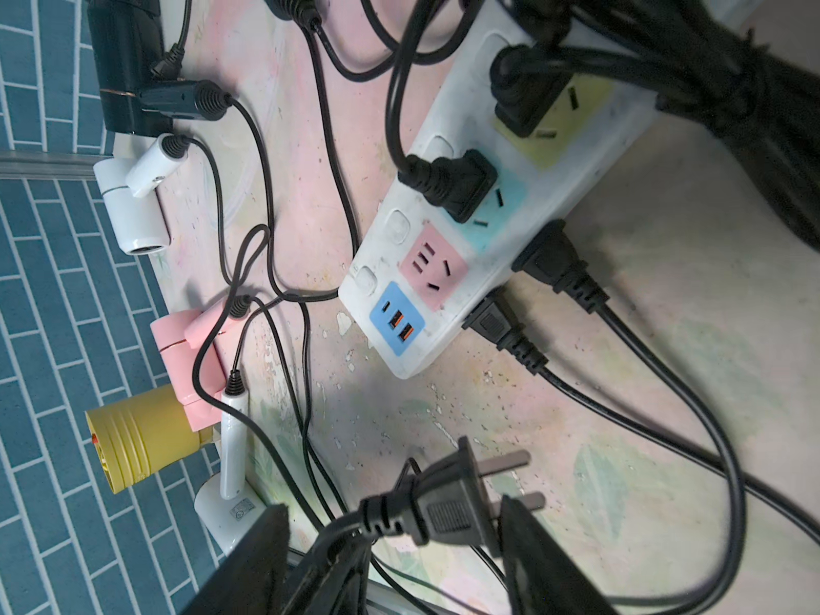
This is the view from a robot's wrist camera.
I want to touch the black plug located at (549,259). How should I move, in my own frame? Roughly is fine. 0.07 m right, 0.04 m up, 0.09 m forward
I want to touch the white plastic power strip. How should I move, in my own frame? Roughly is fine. 0.02 m right, 0.03 m up, 0.12 m forward
